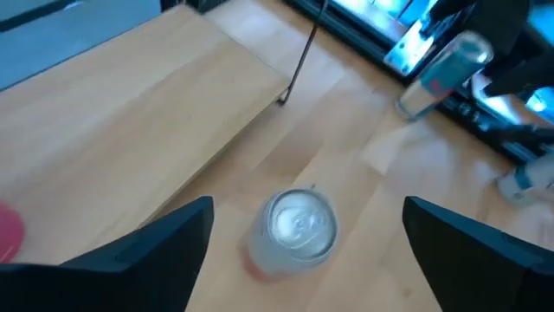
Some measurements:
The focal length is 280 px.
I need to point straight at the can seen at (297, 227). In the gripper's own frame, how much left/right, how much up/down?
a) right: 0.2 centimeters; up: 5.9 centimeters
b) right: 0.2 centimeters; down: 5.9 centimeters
b)
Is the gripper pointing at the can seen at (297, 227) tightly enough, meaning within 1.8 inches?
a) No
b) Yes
a)
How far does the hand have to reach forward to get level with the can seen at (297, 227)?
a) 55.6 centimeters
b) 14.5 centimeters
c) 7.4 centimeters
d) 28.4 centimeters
c)
